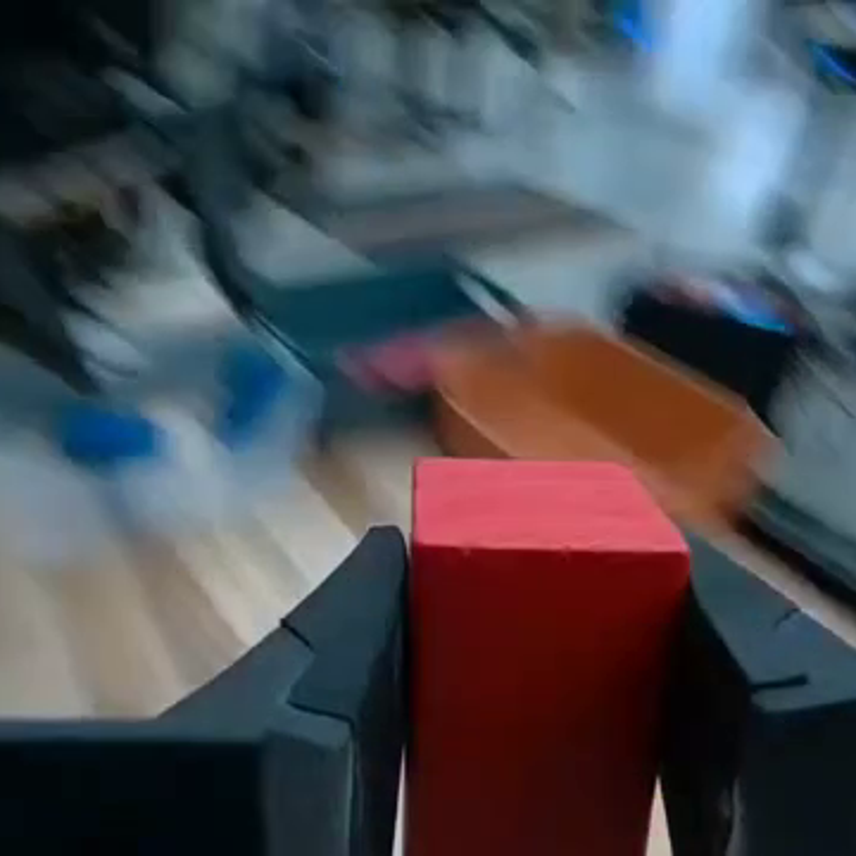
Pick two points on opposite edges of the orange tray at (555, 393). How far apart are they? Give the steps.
Physical span ≈ 21.9 cm
Edges: (435, 366), (760, 461)
Span in pixels = sqrt((760 - 435)^2 + (461 - 366)^2) = 339 px
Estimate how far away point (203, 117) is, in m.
0.258
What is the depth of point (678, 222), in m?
4.147
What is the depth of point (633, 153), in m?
5.115
